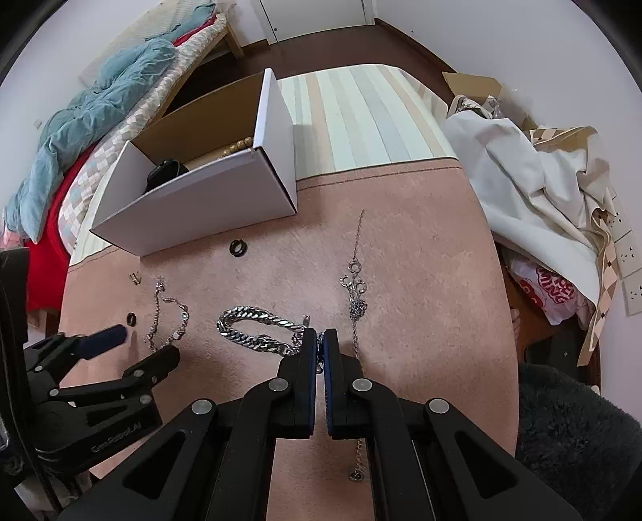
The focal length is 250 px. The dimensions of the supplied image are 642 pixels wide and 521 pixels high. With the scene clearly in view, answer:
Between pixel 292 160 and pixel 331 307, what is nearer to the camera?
pixel 331 307

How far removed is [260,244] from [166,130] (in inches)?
6.86

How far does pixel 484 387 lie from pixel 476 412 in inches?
0.65

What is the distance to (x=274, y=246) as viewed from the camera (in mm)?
177

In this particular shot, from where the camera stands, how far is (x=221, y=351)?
0.159 m

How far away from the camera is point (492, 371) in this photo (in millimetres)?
117

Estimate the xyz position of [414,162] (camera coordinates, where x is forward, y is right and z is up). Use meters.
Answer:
(0.177, 0.078, 0.090)

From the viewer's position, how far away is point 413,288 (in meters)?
0.146

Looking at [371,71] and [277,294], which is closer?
[277,294]

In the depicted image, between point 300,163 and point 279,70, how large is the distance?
4.852 ft

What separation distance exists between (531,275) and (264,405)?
0.600 m

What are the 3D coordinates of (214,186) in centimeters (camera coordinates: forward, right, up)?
(13.8, -6.6, 5.4)

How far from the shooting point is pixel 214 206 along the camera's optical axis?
0.158 meters

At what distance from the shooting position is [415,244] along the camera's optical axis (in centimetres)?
15.5

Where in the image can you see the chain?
(257, 325)

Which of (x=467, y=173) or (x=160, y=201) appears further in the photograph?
(x=467, y=173)

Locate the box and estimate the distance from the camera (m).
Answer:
(208, 200), 0.151 m

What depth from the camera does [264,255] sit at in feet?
0.578

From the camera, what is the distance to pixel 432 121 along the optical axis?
18.9cm
